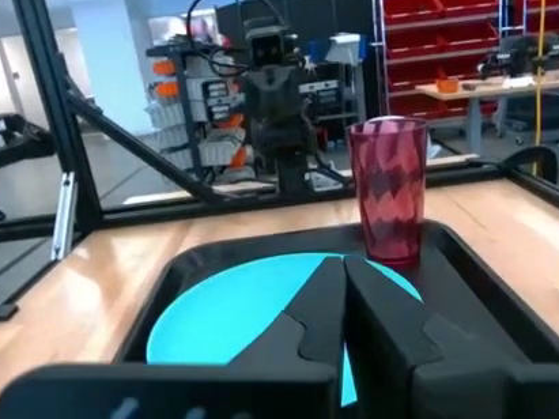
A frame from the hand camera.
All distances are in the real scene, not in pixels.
For the log: distance between pixel (x=165, y=294) and pixel (x=76, y=185)? Tell me briefly.
About 35.8 centimetres.
What's the distance between pixel (x=63, y=229) and pixel (x=158, y=333)? Tell me briefly.
Roughly 40.1 centimetres in a straight line.
Compute the norm of the vector from pixel (x=155, y=91) to pixel (x=106, y=233). Tell me briefly.
I get 248.3 centimetres.
Check which of pixel (x=106, y=233) and pixel (x=165, y=294) is farther from the camera. Tell me briefly.
Pixel (x=106, y=233) is further.
Estimate depth: pixel (x=155, y=91). Tell me briefly.
Around 302.6 centimetres.
